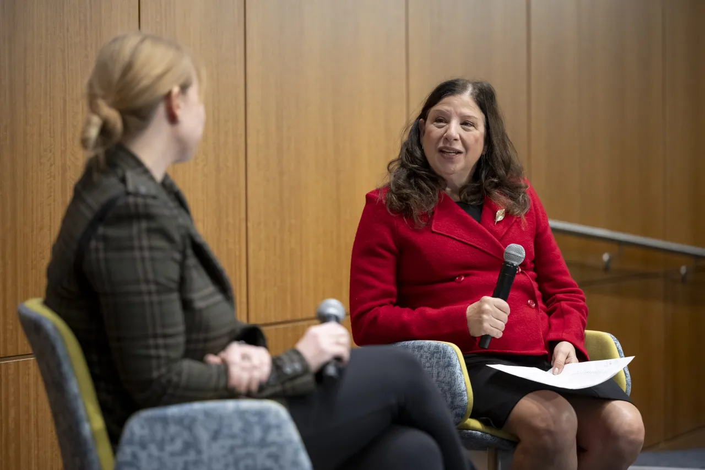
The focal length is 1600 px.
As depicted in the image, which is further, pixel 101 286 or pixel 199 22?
pixel 199 22

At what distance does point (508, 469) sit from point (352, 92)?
7.25 feet

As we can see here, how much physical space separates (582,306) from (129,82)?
2405mm

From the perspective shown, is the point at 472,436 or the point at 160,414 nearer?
the point at 160,414

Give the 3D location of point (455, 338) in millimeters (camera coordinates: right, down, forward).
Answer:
(282, 283, 4391)

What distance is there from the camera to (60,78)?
15.5 feet

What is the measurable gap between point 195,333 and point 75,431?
29cm

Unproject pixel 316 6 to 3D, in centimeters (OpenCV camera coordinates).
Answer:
(-14, -87, 611)

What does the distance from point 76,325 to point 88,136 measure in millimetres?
320

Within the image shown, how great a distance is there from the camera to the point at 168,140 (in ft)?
9.37

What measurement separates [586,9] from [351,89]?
2570mm

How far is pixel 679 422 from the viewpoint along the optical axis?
9789 mm

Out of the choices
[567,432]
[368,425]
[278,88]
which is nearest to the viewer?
[368,425]

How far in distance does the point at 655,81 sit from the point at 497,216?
16.1 ft

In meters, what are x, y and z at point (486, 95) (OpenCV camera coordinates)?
(0.41, -0.43, 4.92)

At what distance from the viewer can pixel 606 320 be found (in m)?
8.82

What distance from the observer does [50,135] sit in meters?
4.70

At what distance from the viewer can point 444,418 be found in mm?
3023

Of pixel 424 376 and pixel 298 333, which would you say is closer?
pixel 424 376

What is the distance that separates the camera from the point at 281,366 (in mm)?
2779

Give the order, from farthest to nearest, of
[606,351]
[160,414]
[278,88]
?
1. [278,88]
2. [606,351]
3. [160,414]

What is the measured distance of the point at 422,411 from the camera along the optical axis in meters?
2.99

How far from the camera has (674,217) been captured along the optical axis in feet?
32.0
